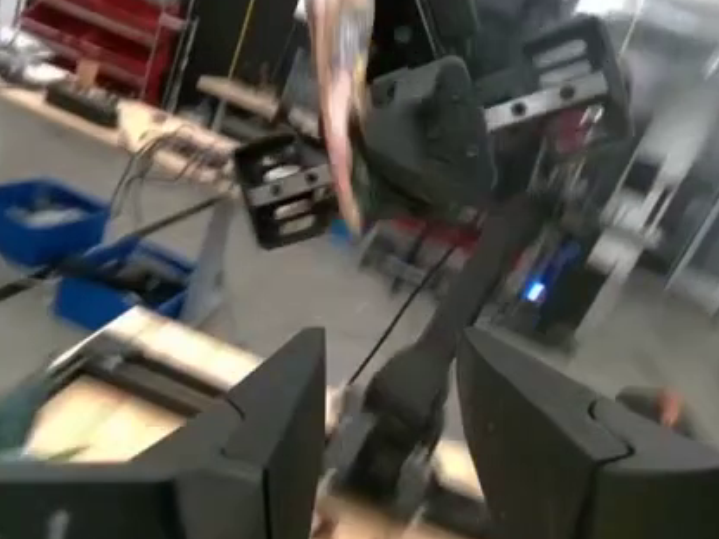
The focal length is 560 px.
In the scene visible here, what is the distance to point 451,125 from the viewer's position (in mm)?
235

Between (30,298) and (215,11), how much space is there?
10.599 ft

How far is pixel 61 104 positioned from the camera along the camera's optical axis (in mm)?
1946

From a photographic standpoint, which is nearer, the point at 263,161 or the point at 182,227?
the point at 263,161

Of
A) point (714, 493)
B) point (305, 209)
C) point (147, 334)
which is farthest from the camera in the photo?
point (147, 334)

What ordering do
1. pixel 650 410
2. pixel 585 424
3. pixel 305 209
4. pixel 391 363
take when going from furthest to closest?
pixel 650 410 → pixel 391 363 → pixel 305 209 → pixel 585 424

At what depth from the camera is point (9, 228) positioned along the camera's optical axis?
2.312 meters

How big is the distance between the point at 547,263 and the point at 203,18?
11.004 ft

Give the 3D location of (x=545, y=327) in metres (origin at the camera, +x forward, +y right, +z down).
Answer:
(4.004, 1.309, 0.408)

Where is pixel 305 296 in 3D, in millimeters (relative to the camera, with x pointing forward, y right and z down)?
(3287, -324, 156)

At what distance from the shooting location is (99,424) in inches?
23.10

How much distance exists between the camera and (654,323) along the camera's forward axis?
14.534 feet

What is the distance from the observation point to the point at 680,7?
3855 millimetres

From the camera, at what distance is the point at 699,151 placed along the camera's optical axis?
161.45 inches

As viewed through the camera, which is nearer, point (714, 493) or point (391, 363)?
point (714, 493)

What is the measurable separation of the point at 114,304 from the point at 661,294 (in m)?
3.990

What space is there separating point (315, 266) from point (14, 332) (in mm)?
2102

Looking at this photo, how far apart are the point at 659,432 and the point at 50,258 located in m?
2.693

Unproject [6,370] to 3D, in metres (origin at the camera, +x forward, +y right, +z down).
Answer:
(1.765, -1.143, 0.326)

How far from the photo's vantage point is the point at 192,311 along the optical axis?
7.717 feet

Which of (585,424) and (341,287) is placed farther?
(341,287)

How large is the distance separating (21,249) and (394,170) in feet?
8.385

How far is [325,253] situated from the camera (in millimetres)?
4146
